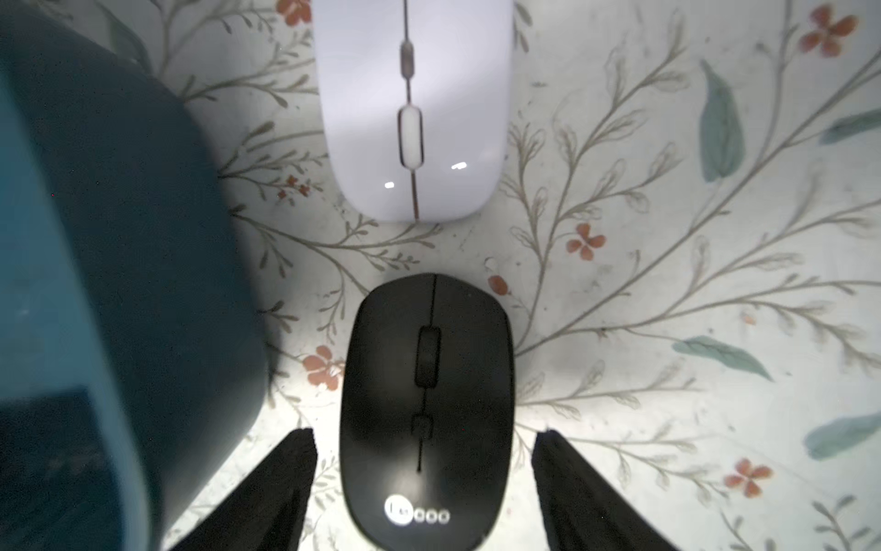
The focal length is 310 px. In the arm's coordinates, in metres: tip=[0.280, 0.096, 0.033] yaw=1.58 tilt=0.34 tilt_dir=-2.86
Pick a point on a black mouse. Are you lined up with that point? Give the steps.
Black mouse: at (426, 404)
Where the gripper would land: (431, 438)
Error right in the picture ≈ -0.002 m
Error up in the picture ≈ 0.010 m
Picture right, in the arm's axes = (cos(yaw), sin(yaw)) = (cos(1.58), sin(1.58)) = (-0.009, 1.000)
Picture up, in the arm's axes = (-sin(yaw), cos(yaw)) = (-1.000, -0.009)
Move = error right * picture right + error up * picture up = -0.002 * (-0.009, 1.000) + 0.010 * (-1.000, -0.009) = (-0.010, -0.002) m
Goal = tip + move = (0.280, 0.096) + (-0.010, -0.002) = (0.270, 0.094) m
Length of the move = sqrt((-0.010)^2 + (-0.002)^2) = 0.010 m
Lined up (within 0.02 m)? 0.010 < 0.02, so yes
